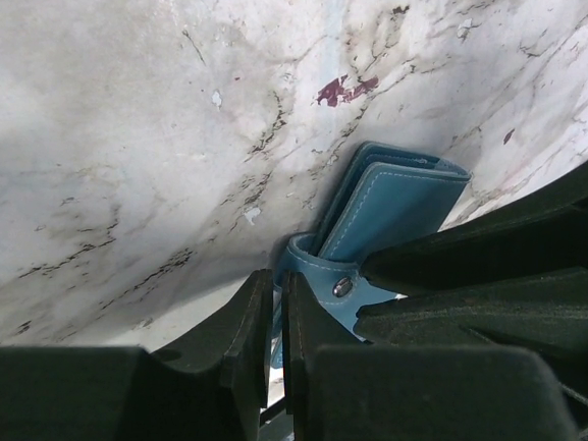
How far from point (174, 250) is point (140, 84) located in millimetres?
53

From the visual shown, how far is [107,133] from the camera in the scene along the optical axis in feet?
0.294

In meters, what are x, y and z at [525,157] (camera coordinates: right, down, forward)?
(0.156, -0.042, 0.266)

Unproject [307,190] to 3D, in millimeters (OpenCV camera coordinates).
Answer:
(5, -11, 146)

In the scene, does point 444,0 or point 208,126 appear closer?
point 208,126

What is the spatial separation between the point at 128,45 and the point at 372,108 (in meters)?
0.084

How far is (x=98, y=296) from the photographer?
0.116 metres

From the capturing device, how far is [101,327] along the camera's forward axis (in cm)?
12.4

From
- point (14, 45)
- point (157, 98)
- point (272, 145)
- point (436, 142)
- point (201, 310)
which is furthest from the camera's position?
point (436, 142)

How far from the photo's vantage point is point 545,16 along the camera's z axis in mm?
174

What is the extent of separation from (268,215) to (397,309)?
5.5cm

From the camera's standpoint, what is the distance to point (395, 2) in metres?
0.117

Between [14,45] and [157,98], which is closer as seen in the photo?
[14,45]

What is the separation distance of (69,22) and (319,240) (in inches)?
4.42

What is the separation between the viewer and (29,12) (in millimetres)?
69

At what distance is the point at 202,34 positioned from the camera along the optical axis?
0.089 meters

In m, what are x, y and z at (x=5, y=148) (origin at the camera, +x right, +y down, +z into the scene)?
(-0.057, -0.014, 0.079)

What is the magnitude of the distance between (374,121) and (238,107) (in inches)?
2.30

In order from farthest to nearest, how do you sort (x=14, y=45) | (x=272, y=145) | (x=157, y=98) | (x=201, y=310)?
(x=201, y=310)
(x=272, y=145)
(x=157, y=98)
(x=14, y=45)

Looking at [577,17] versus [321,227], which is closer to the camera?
[321,227]

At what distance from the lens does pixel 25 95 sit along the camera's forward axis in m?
0.076

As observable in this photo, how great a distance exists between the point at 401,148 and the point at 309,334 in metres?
0.103

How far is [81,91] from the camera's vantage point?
0.081m
